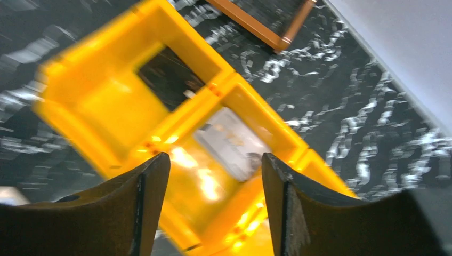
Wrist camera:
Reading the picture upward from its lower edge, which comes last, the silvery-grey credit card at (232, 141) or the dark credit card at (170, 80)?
the dark credit card

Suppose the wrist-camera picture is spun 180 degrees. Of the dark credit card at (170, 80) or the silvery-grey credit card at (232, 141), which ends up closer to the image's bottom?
the dark credit card

